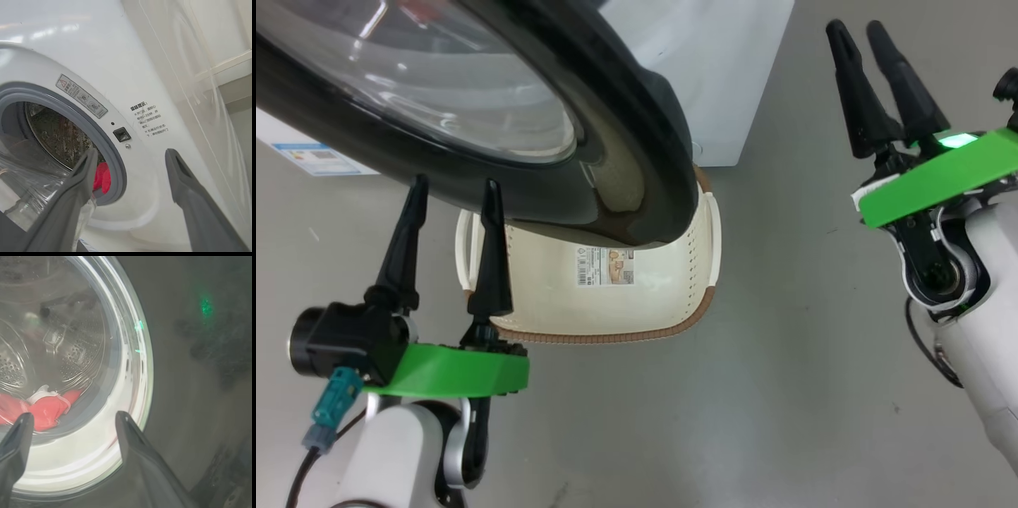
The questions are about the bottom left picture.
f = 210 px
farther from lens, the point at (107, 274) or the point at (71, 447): point at (71, 447)
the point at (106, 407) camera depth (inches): 13.3
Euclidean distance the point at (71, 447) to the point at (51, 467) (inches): 2.1
